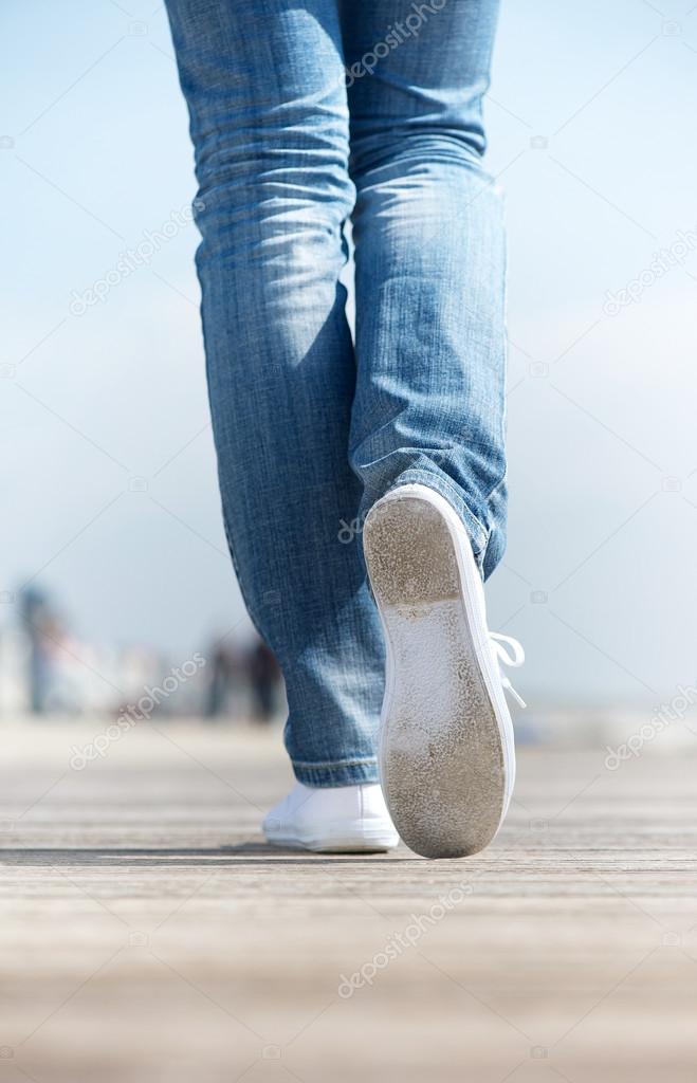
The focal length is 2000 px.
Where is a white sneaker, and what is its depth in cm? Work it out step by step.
Position in the image: (438, 680)
Edge pixels: (416, 485), (461, 856)
Size in the image = sqrt((461 - 416)^2 + (856 - 485)^2) = 374 px
Actual size ≈ 25.0 cm
Distance = focal length * actual size / size in the image = 2000 * 25.0 / 374 = 133.7 cm
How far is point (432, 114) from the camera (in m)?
1.514
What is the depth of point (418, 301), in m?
1.416
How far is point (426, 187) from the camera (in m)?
1.477
